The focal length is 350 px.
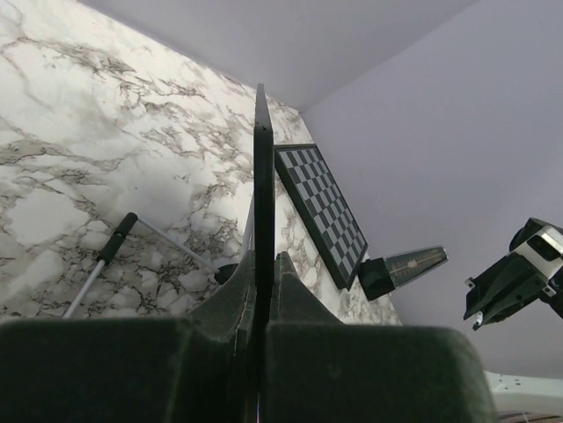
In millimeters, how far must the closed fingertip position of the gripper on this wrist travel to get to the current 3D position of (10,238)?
189

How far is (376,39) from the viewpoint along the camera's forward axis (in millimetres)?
827

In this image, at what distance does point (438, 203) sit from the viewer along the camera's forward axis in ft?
3.152

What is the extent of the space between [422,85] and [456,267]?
0.513 meters

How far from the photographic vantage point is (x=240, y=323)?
7.4 cm

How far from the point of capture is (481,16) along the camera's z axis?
2.859 feet

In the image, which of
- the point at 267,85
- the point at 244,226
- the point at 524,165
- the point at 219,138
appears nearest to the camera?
the point at 244,226

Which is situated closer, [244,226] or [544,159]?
[244,226]

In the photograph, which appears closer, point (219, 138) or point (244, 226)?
point (244, 226)

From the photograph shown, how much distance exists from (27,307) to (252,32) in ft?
1.798

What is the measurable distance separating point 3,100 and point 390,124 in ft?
2.990

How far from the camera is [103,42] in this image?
392 millimetres

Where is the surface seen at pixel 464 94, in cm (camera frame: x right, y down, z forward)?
(48.1, -32.0, 90.6)

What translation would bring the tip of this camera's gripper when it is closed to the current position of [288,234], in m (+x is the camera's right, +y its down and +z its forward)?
(0.014, 0.014, 0.446)

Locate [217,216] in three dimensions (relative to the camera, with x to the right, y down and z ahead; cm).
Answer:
(-8.4, 0.1, 43.8)

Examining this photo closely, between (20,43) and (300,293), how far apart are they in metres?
0.352

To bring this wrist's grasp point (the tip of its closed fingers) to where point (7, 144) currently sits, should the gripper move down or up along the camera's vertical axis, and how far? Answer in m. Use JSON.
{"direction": "up", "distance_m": 0.070}

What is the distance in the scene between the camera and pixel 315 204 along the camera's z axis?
0.720 meters

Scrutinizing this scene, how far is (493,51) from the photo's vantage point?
870mm

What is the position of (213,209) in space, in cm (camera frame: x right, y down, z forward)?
(-8.9, -0.8, 43.8)

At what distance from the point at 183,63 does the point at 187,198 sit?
0.264 metres

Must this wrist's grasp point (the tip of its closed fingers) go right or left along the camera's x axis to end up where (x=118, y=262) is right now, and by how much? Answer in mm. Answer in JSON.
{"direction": "left", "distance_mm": 132}

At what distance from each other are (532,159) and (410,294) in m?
0.481

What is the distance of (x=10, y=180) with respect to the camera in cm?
24.0

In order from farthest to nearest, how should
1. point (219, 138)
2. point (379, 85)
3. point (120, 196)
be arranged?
point (379, 85) > point (219, 138) > point (120, 196)

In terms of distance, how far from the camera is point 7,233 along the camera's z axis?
223mm

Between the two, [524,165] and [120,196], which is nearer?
[120,196]
